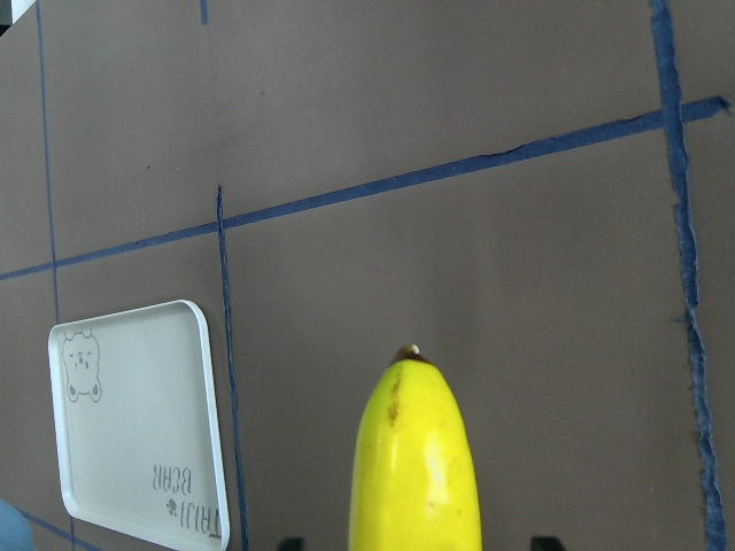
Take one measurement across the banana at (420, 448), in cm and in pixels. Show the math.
Physical size ≈ 3.3 cm
Edges: (356, 448), (469, 448)
Size in the image = 469 − 356 = 113 px
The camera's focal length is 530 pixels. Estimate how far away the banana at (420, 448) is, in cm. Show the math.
Depth = focal length × physical size ÷ size in the image = 530 × 3.3 ÷ 113 = 15.5 cm
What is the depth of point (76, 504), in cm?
74.6
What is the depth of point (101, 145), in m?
0.69
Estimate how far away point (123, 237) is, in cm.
65.7
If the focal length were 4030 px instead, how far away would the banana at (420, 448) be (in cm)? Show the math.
Depth = focal length × physical size ÷ size in the image = 4030 × 3.3 ÷ 113 = 117.7 cm
